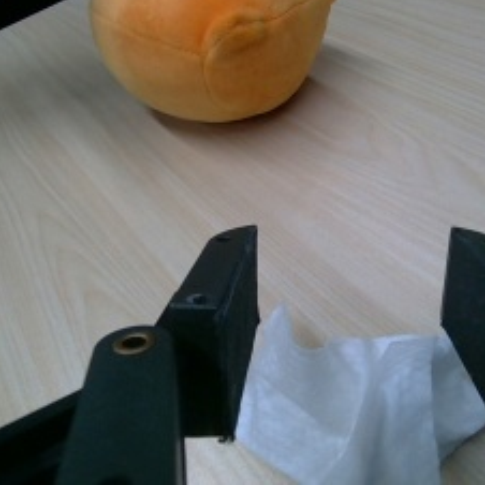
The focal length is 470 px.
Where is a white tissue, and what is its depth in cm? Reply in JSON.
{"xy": [361, 406], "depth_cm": 14.7}
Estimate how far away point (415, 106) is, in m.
0.287
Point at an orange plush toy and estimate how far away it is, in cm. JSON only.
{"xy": [207, 33], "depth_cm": 23.4}
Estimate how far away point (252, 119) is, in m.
0.311
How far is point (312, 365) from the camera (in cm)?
16.8
